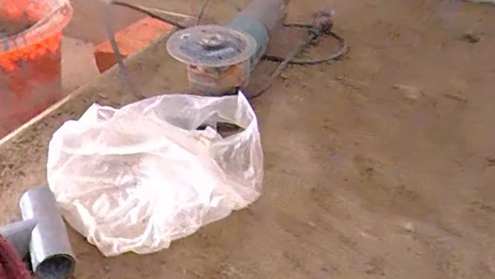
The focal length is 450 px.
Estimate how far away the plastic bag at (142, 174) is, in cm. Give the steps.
Edge pixels: (47, 174), (264, 174)
Physical size ≈ 19.8 cm
Size in the image = 264 − 47 = 217 px
Distance = focal length × physical size / size in the image = 450 × 19.8 / 217 = 41.1 cm
